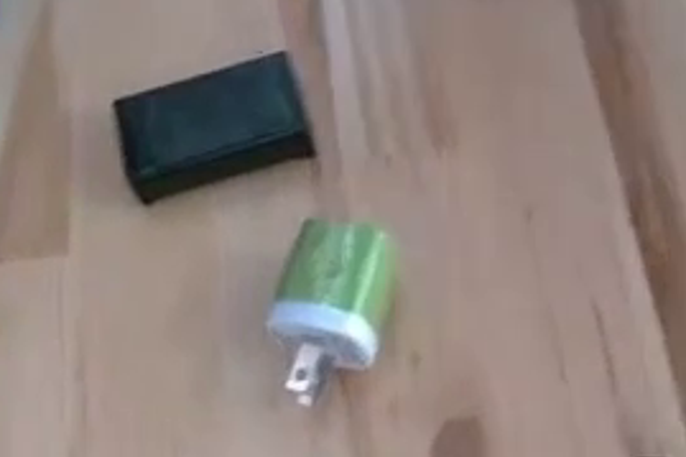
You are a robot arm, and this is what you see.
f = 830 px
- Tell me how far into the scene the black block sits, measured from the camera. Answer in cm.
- 27.1 cm
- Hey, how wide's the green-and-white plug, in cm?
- 3.1 cm
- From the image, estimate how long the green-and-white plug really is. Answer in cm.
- 5.3 cm
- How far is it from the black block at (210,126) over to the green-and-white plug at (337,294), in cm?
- 8.4 cm
